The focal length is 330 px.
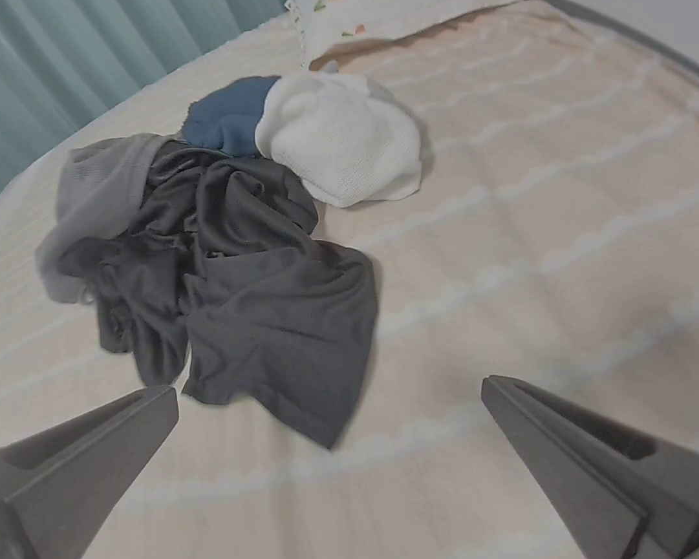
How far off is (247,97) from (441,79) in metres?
0.251

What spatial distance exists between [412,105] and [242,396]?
0.356 metres

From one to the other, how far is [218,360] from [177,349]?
5.8cm

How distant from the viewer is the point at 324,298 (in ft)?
0.813

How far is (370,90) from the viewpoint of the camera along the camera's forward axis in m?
0.296

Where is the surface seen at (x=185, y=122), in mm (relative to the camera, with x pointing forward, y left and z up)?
(377, 216, 202)

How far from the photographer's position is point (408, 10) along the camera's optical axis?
427mm

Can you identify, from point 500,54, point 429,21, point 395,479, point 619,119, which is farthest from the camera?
point 429,21

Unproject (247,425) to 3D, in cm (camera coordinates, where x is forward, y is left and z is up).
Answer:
(23.1, 7.1, -10.7)

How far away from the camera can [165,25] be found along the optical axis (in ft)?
3.344

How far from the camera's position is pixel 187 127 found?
0.370 m

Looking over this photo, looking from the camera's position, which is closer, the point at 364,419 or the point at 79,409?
the point at 364,419

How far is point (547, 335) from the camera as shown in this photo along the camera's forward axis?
0.654 ft

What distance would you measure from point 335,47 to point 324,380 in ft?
1.587

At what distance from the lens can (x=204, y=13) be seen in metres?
1.022

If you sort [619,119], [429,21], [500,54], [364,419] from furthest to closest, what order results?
[429,21], [500,54], [619,119], [364,419]

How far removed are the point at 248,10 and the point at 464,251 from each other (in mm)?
1435

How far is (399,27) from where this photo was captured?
439 millimetres

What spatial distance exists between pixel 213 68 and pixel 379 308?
0.867 meters

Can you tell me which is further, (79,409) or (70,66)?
(70,66)

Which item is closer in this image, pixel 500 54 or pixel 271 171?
pixel 271 171

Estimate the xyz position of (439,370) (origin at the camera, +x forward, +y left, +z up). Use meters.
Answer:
(0.213, -0.057, -0.059)

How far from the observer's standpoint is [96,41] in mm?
975
